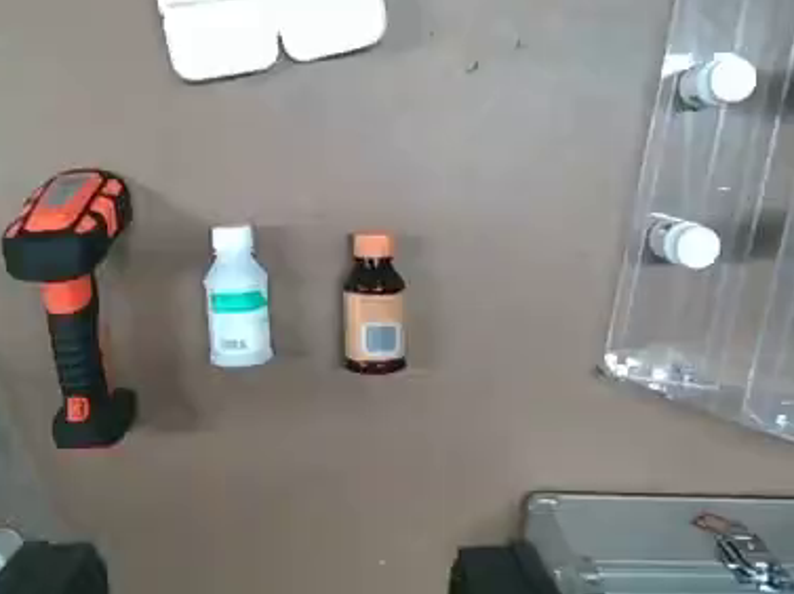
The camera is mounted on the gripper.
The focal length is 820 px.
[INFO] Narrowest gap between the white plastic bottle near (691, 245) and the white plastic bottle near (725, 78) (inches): 3 in
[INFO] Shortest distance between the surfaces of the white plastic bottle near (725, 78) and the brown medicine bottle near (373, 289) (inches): 9 in
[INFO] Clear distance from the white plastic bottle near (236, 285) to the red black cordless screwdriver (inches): 2 in
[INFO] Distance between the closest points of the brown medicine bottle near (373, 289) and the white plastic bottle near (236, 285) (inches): 2 in
